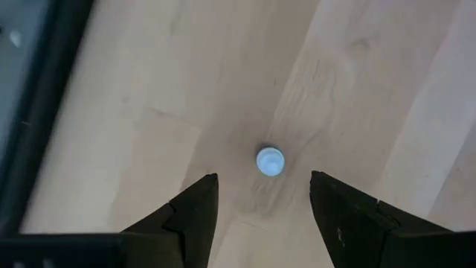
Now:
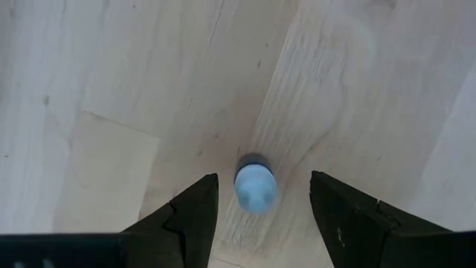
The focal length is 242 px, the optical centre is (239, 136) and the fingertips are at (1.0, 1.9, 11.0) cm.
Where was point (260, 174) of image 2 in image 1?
[273, 154]
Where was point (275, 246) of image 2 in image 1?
[281, 209]
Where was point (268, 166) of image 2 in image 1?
[280, 150]
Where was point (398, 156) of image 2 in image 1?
[368, 149]
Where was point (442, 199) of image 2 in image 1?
[399, 181]
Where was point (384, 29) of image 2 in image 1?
[362, 64]
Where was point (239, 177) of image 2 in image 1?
[258, 156]
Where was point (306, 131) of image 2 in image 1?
[305, 129]
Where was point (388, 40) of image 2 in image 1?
[364, 71]
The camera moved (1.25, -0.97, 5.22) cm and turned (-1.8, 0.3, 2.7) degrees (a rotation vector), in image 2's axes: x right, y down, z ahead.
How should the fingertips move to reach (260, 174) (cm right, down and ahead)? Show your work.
Same point in image 1: (273, 154)
Lens distortion: small
Without the rotation = (273, 154) rotated by (1.8, -0.3, -2.7) degrees = (272, 145)
Shift in y = 145 - 174 = -29 px
Pixels from centre = 145 - 136 = 9 px
Depth = (focal length * move down - pixels from centre * move ahead) / shift = (242 * (-0.97) - 9 * 5.22) / (-29) = (-234.74 - 46.98) / (-29) = -281.72 / (-29) = 9.7 cm
Right of the camera = (x - centre x) * depth / focal length = (260 - 239) * 9.7 / 242 = 0.8 cm
Down from the camera = (y - centre y) * depth / focal length = (174 - 136) * 9.7 / 242 = 1.5 cm
From the fingertips = (right, down, depth) - fingertips = (0.8, 1.5, 9.7) - (1.0, 1.9, 11.0) = (-0.2, -0.4, -1.3) cm
Would closing now pinch that exact spot? yes
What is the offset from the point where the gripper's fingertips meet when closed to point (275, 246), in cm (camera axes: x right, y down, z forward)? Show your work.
Same point in image 1: (281, 209)
Lens distortion: small
Without the rotation = (281, 209) rotated by (1.8, -0.3, -2.7) degrees = (283, 199)
Shift in y = 199 - 246 = -47 px
Pixels from centre = 199 - 136 = 63 px
Depth = (focal length * move down - pixels from centre * move ahead) / shift = (242 * (-0.97) - 63 * 5.22) / (-47) = (-234.74 - 328.86) / (-47) = -563.6 / (-47) = 12.0 cm
Right of the camera = (x - centre x) * depth / focal length = (275 - 239) * 12.0 / 242 = 1.8 cm
Down from the camera = (y - centre y) * depth / focal length = (246 - 136) * 12.0 / 242 = 5.5 cm
From the fingertips = (right, down, depth) - fingertips = (1.8, 5.5, 12.0) - (1.0, 1.9, 11.0) = (0.8, 3.6, 1.0) cm
Would closing now pinch that exact spot? no
